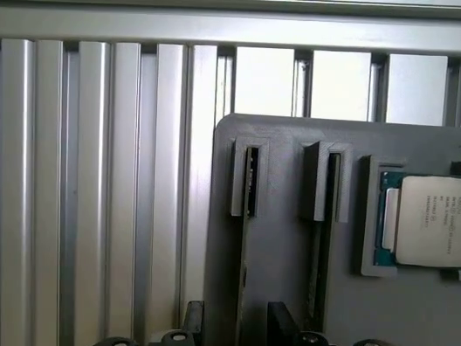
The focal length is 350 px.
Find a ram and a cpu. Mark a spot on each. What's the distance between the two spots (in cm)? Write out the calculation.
Ram: at (248, 183), depth ≈ 15.0 cm
Cpu: at (435, 220), depth ≈ 15.9 cm
Offset across the image ≈ 9.0 cm
Depth offset = 15.9 - 15.0 = 0.9 cm
Total distance = √(offset across the image² + depth offset²) = √(9.0² + 0.9²) = 9.0 cm
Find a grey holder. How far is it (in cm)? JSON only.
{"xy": [279, 237], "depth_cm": 17.4}
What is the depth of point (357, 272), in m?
0.17
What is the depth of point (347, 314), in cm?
17.5
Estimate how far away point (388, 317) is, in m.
0.17
